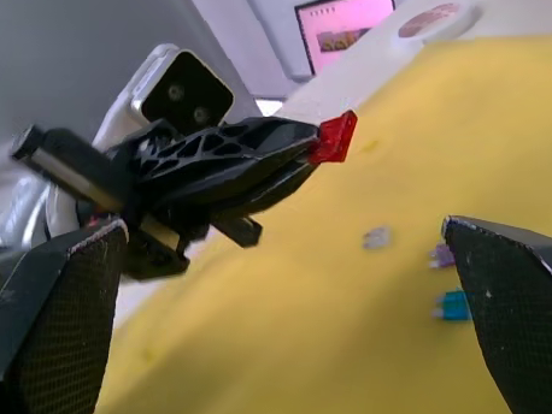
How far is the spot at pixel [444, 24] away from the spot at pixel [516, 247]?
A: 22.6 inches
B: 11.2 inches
A
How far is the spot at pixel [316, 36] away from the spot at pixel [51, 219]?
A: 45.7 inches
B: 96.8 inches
A
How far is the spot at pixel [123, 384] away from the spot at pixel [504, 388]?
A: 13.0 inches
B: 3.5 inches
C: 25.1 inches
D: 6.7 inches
A
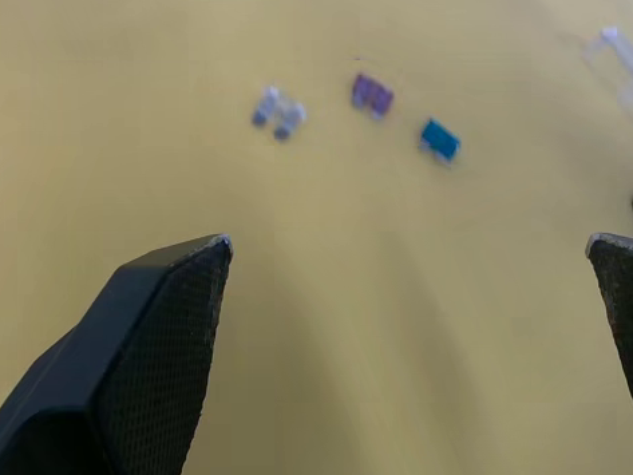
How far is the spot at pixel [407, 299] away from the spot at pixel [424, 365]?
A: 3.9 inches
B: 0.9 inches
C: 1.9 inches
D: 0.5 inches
B
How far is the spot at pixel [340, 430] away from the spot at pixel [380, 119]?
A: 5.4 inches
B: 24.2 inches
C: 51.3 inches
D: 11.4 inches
A
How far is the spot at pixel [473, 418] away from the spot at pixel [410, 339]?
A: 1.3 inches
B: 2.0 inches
A
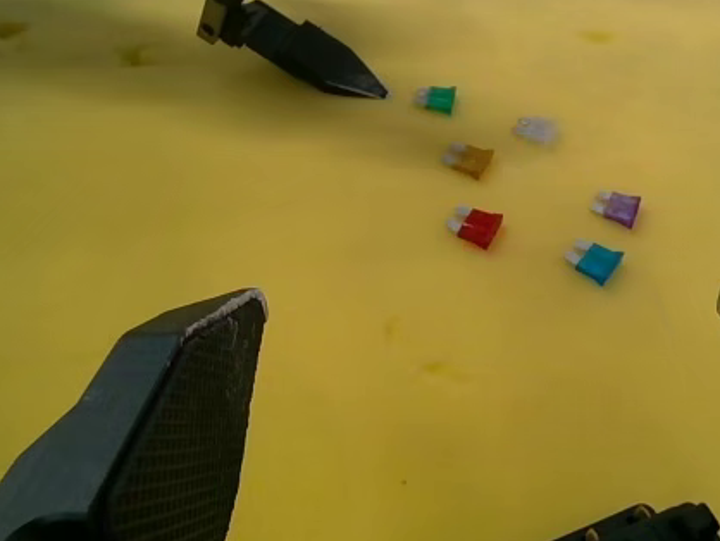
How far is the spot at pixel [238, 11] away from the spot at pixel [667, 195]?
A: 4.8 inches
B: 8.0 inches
B
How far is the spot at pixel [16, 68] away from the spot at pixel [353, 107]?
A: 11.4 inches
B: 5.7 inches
B
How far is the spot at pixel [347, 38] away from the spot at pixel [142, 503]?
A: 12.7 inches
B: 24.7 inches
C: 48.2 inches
A
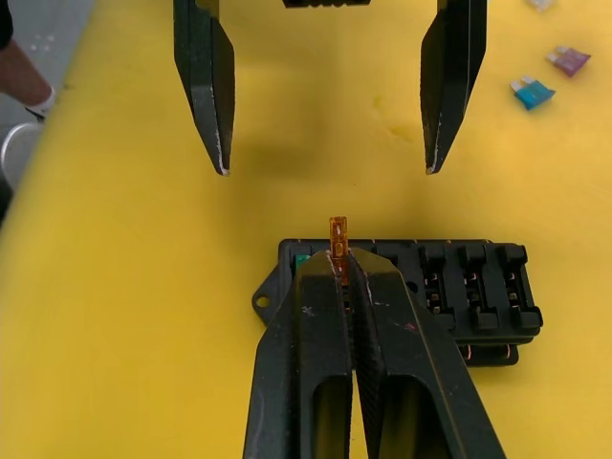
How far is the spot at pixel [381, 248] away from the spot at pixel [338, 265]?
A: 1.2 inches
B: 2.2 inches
B
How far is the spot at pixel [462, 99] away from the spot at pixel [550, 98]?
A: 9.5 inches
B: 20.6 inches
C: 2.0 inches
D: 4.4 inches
D
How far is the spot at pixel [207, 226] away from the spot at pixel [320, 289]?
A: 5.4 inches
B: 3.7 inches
B
